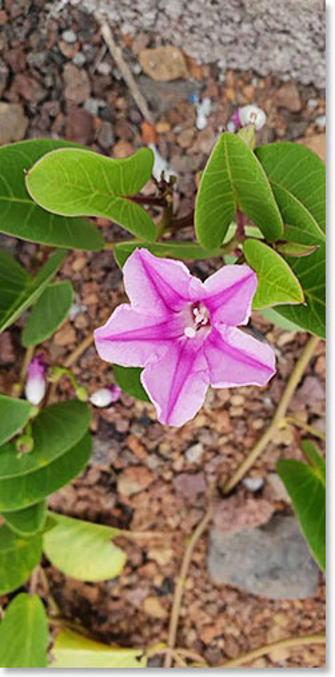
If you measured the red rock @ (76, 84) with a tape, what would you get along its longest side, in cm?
1.6cm
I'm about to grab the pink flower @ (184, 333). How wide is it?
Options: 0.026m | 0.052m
0.052m
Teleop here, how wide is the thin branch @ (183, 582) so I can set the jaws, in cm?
0.3cm
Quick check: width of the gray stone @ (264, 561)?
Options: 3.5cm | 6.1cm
3.5cm
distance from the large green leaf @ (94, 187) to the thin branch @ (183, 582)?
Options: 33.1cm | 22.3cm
22.3cm
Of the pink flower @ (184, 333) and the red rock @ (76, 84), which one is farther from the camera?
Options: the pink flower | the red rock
the red rock
